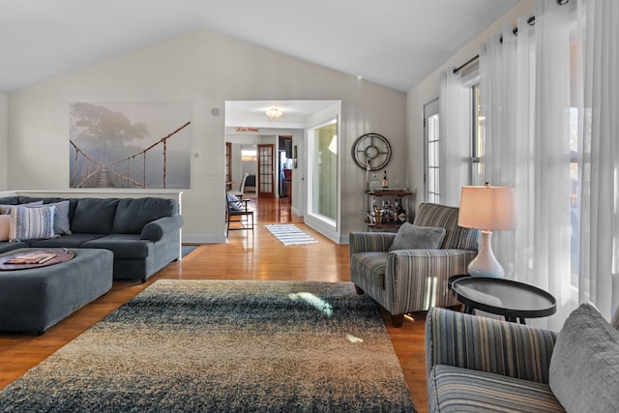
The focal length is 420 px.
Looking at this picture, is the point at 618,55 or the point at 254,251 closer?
the point at 618,55

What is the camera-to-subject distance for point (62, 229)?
4582 mm

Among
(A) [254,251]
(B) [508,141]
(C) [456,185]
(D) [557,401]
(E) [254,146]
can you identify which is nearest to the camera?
(D) [557,401]

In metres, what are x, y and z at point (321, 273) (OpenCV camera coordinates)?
(0.14, 0.75, 4.67)

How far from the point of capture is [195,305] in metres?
3.49

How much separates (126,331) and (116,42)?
4793mm

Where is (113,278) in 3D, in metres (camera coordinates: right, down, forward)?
(-1.97, 0.72, 4.20)

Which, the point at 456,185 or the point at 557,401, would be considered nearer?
the point at 557,401

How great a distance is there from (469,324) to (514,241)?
157 cm

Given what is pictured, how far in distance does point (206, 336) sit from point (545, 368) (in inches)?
81.3

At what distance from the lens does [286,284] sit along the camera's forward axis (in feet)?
13.5

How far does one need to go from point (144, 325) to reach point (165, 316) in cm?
21

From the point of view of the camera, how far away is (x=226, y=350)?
261 cm

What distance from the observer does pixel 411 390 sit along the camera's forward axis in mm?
2176

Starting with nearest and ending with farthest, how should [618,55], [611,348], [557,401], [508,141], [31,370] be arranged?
[611,348]
[557,401]
[618,55]
[31,370]
[508,141]

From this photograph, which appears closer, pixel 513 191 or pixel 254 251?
pixel 513 191

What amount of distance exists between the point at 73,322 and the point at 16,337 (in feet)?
1.20

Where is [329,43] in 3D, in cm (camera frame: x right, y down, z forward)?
(26, -211, 538)

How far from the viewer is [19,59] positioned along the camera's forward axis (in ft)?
18.7

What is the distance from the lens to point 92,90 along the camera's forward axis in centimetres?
665

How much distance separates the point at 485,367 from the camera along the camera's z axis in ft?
5.08

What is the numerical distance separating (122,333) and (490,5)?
3.67 metres

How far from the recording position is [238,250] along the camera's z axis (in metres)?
6.03
